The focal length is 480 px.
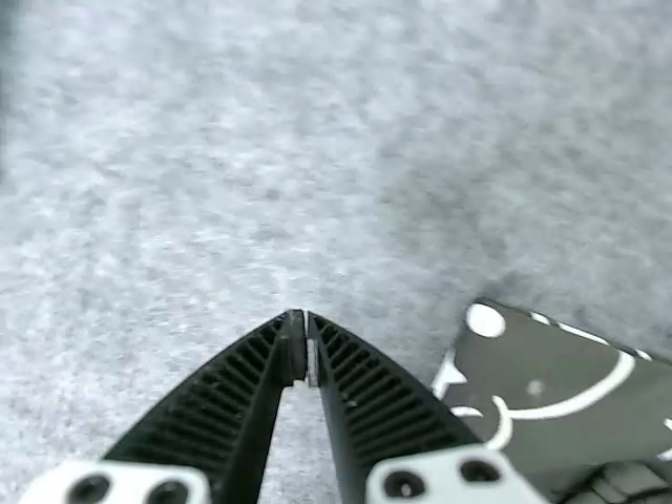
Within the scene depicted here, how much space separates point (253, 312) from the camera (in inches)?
6.84

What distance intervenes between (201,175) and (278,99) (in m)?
0.03

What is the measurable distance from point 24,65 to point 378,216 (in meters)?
0.11

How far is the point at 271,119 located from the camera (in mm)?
141

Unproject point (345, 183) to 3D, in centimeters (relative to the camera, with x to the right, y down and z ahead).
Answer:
(0.7, -2.0, 15.0)

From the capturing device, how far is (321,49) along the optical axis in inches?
5.18

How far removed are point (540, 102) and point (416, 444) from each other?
0.345 ft

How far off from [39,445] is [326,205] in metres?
0.17

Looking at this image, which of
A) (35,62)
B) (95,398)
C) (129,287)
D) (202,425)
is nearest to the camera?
(202,425)

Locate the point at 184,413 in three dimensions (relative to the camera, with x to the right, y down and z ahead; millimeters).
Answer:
(-26, 31, 89)

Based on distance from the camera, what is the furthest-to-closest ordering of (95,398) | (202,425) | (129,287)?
(95,398)
(129,287)
(202,425)

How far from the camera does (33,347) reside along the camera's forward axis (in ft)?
0.60

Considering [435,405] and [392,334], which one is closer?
[435,405]

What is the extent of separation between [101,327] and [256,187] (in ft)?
0.27

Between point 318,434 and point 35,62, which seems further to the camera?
point 318,434

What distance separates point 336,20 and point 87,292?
124 millimetres

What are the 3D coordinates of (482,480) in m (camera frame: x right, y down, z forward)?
(0.025, 0.037, 0.075)

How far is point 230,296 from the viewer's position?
0.17 m

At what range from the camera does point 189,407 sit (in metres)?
0.09

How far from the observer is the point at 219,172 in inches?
5.84

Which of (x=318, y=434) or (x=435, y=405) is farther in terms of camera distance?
(x=318, y=434)

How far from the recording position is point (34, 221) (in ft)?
0.52

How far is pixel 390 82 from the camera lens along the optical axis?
135mm
